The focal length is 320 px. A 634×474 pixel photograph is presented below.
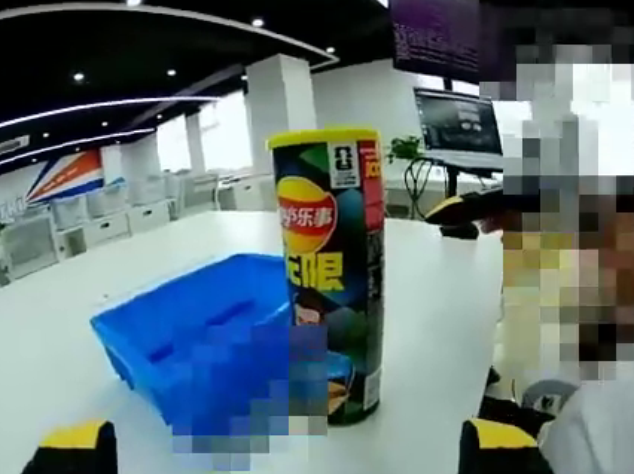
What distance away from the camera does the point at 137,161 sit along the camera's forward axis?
579.8cm

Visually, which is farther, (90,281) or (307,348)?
(90,281)

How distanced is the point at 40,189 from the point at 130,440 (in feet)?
23.67

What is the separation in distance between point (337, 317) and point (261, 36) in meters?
4.47

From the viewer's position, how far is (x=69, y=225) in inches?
71.13

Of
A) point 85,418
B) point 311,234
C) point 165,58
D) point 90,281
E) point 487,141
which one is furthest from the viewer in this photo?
point 165,58

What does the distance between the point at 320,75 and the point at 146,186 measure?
3809 millimetres

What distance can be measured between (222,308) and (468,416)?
317mm

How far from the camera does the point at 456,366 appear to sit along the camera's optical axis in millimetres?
264

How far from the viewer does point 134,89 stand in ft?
13.74

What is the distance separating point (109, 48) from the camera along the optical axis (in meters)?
2.66

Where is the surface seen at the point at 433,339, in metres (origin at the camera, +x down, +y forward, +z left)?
(0.108, 0.314, -0.130)

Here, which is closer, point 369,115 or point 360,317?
point 360,317

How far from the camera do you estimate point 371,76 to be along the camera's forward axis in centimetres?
453.9

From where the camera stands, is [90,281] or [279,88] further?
[279,88]

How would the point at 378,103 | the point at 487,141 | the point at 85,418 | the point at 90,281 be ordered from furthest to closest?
the point at 378,103 → the point at 487,141 → the point at 90,281 → the point at 85,418

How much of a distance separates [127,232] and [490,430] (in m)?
2.62

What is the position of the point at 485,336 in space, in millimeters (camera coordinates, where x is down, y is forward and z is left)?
(105, 304, -193)

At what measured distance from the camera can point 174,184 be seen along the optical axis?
258.6 centimetres

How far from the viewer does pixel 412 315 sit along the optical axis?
367 millimetres

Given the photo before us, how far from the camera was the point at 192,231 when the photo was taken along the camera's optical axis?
0.98 metres

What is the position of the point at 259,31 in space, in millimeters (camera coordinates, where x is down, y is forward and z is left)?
(-2568, 3230, 625)

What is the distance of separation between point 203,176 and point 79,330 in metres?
2.61
